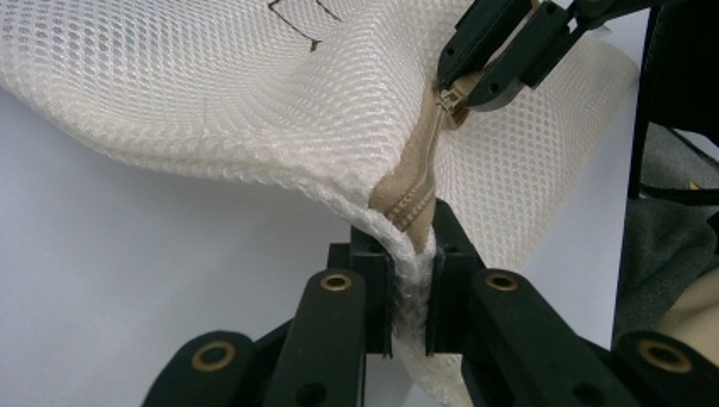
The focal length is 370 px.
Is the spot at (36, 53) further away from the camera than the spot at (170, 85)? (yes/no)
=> no
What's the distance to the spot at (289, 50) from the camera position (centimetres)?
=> That's 21.1 centimeters.
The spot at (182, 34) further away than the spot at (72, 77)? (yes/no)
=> yes
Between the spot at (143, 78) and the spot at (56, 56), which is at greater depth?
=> The spot at (143, 78), it's more distant.
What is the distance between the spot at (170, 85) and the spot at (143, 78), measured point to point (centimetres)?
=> The distance is about 1.1 centimeters.
